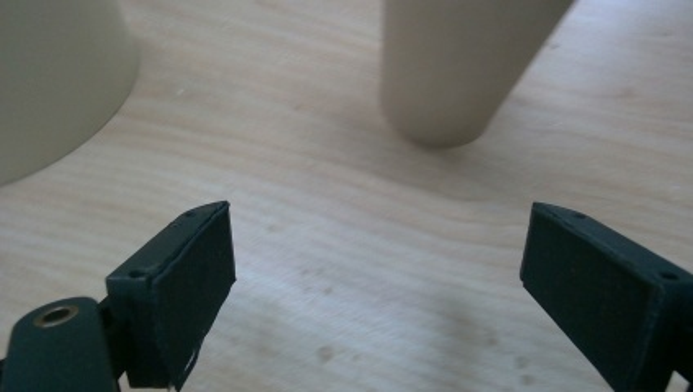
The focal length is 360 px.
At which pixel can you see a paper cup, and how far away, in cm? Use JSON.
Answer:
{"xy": [456, 66], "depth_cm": 12.0}

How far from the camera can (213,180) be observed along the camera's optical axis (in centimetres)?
14.8

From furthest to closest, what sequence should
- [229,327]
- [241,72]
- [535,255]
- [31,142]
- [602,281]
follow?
[241,72] → [31,142] → [229,327] → [535,255] → [602,281]

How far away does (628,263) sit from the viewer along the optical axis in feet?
0.209

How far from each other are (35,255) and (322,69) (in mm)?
145

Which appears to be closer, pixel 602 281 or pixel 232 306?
pixel 602 281

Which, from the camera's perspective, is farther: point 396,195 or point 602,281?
point 396,195

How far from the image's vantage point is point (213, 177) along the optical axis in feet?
0.487

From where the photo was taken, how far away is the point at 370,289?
127 millimetres

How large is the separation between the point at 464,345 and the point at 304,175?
8.8 centimetres

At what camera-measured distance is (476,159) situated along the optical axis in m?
0.157

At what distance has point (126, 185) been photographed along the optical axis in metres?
0.146

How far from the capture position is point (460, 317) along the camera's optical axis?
12.3 centimetres

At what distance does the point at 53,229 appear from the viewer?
13.5 centimetres

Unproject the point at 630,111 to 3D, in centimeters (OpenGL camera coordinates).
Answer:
(14.2, 4.2, -17.6)

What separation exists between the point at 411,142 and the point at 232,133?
8.1 centimetres

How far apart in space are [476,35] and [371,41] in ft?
0.328

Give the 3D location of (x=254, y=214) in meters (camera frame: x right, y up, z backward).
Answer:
(-0.036, -0.008, -0.140)
